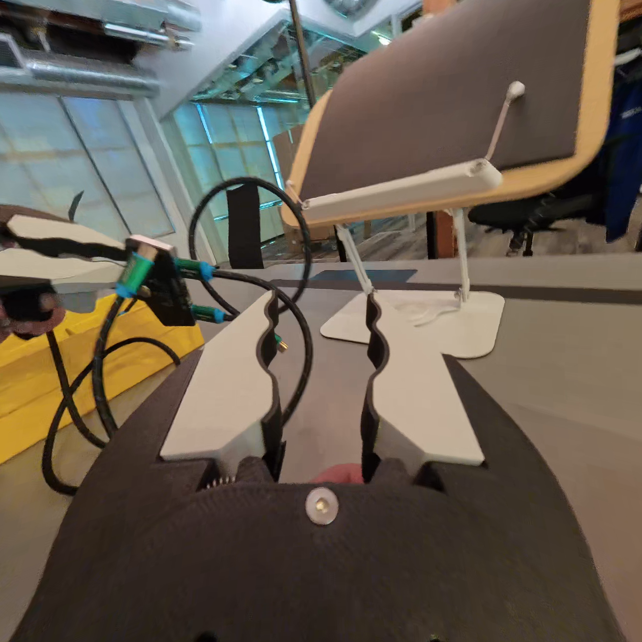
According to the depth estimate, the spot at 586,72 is 21.4 centimetres from the camera.
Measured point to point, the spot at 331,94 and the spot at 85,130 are 540.8 centimetres apart.
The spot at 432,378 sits 8.2 centimetres from the camera.
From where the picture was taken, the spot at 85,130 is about 387.3 centimetres away.
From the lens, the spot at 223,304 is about 27.1 centimetres away.
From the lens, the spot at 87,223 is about 400.4 centimetres away.
